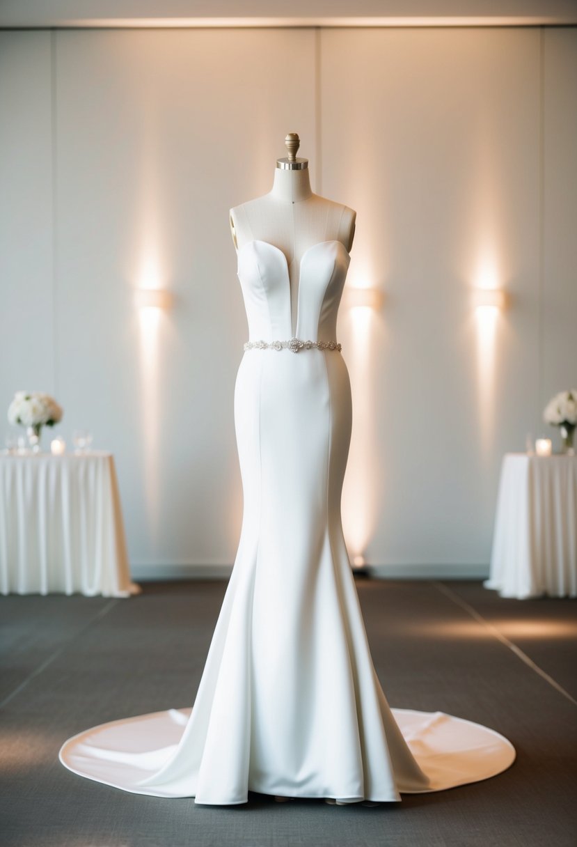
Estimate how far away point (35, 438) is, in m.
7.219
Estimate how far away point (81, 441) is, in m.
7.312
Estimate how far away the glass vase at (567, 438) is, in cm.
740.6
